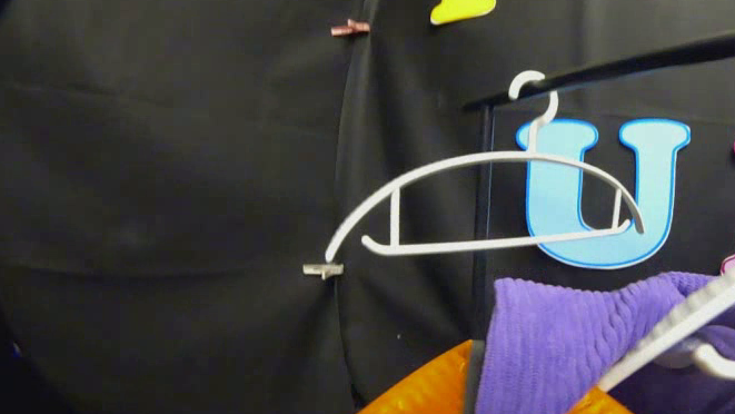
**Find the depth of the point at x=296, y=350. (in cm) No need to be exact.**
Depth: 86 cm.

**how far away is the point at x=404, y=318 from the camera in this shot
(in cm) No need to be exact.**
85 cm from the camera.

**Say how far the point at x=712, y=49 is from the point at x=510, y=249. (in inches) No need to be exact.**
Roughly 22 in in a straight line.

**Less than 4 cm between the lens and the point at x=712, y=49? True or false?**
False

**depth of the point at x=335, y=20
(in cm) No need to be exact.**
89 cm, roughly.

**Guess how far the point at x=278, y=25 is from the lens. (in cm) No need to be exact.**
It's roughly 79 cm from the lens.

